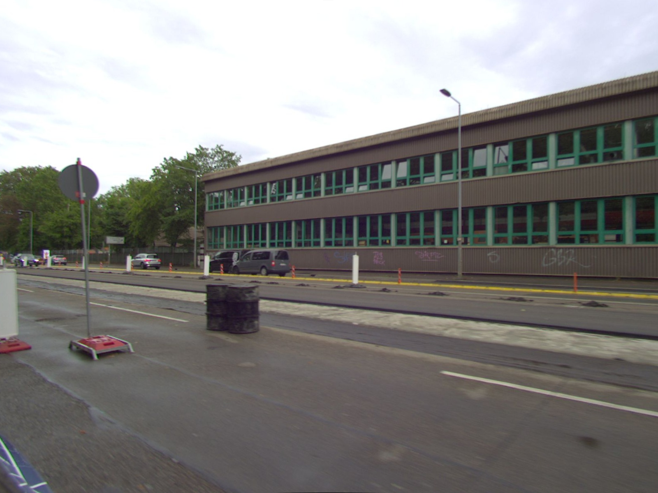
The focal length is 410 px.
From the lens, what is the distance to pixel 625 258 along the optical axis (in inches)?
837

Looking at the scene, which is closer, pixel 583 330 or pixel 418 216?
pixel 583 330

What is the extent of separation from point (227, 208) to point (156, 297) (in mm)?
30109

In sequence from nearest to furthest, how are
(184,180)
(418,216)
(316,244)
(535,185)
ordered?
(535,185) → (418,216) → (316,244) → (184,180)

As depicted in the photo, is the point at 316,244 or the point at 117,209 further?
the point at 117,209

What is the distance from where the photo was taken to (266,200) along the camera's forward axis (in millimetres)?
42535

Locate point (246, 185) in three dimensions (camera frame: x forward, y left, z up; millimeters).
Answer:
(42354, 8504, 6082)

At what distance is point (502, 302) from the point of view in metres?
11.2

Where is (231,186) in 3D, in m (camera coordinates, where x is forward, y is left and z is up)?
(44.12, 10.45, 6.24)

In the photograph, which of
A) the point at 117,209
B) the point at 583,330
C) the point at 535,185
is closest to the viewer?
the point at 583,330

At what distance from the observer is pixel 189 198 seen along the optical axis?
46.9 metres

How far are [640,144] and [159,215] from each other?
47.3 m

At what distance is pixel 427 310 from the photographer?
10.1 m

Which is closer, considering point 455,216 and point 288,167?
point 455,216

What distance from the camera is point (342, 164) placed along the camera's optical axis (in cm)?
3396

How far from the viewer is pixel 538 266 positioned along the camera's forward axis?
23999mm

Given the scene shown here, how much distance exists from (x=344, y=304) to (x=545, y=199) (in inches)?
693

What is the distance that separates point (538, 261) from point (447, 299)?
15.0 m

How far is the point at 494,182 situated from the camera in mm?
25757

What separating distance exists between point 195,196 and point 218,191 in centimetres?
412

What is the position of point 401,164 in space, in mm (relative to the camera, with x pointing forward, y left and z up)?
(35034, -6172, 6834)

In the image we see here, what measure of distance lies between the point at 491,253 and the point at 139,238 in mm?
42349

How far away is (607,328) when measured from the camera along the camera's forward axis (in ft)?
24.4
